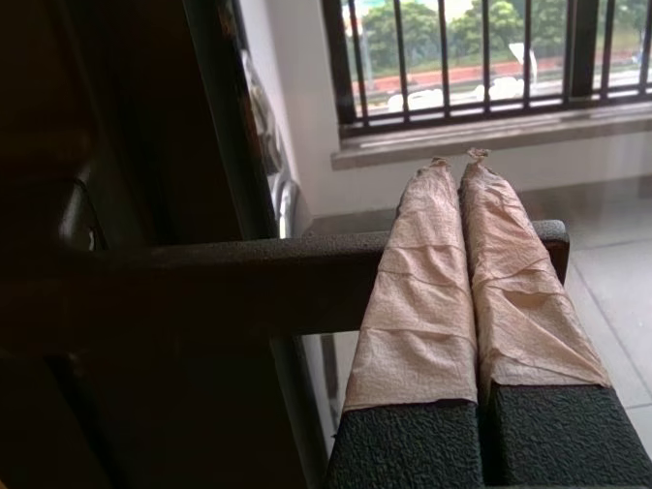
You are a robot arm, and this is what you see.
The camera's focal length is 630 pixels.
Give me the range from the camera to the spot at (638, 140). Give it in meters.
The spot at (638, 140) sits about 1.89 metres away.

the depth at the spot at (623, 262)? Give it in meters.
The depth is 1.72 metres.

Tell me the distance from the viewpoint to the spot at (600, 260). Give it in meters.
Roughly 1.74 metres from the viewpoint.

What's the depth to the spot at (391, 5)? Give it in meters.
Approximately 1.78 metres.

